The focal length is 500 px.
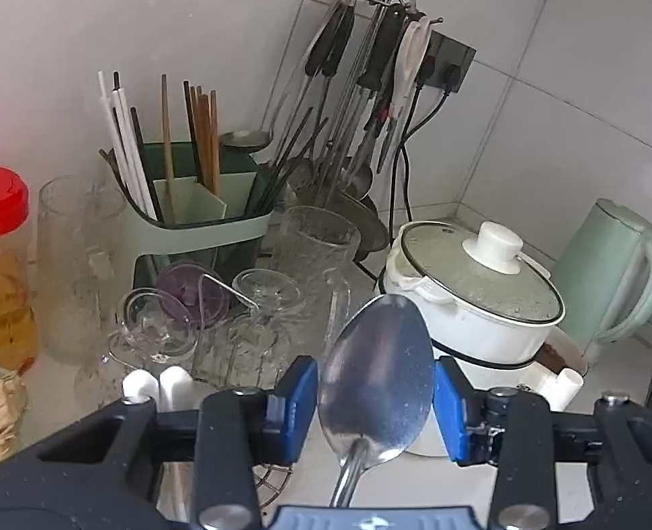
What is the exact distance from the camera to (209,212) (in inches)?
18.28

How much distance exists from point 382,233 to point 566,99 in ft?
1.930

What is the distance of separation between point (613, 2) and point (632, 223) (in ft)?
1.710

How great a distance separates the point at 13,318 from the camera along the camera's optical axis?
362mm

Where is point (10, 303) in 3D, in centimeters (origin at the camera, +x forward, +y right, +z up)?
(35.5, -25.8, -3.2)

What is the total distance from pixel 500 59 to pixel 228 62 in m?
0.625

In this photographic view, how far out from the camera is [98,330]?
425 millimetres

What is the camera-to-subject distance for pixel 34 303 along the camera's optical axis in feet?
1.332

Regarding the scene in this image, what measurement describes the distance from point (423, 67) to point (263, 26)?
31.0cm

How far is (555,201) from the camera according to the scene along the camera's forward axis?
0.970m

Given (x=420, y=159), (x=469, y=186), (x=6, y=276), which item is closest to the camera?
(x=6, y=276)

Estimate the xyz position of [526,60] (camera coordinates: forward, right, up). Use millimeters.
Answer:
(954, 418, 435)

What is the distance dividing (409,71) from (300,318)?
285mm

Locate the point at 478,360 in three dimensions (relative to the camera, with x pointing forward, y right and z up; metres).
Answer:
(0.400, 0.125, -0.079)

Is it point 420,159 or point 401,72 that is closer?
point 401,72

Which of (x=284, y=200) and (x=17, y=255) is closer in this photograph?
(x=17, y=255)

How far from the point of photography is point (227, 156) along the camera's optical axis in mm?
522

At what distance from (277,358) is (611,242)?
517mm

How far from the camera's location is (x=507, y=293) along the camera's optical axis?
0.406 meters

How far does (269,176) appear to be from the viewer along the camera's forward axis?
21.49 inches

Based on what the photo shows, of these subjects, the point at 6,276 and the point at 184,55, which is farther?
the point at 184,55

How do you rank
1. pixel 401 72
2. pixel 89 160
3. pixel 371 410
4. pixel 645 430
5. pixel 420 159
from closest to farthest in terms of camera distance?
pixel 645 430
pixel 371 410
pixel 89 160
pixel 401 72
pixel 420 159

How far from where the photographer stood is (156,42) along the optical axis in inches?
16.92
